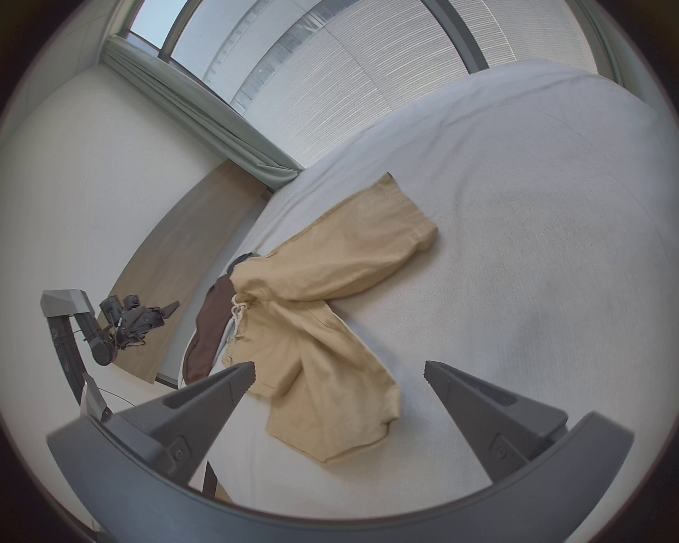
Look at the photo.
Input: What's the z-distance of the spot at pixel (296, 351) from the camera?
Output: 8.6 in
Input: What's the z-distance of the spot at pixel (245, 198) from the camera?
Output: 46.5 in
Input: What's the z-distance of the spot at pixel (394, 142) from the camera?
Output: 17.1 in
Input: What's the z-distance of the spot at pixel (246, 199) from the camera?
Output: 46.7 in
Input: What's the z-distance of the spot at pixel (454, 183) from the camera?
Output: 8.3 in
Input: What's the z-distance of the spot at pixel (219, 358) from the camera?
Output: 15.9 in
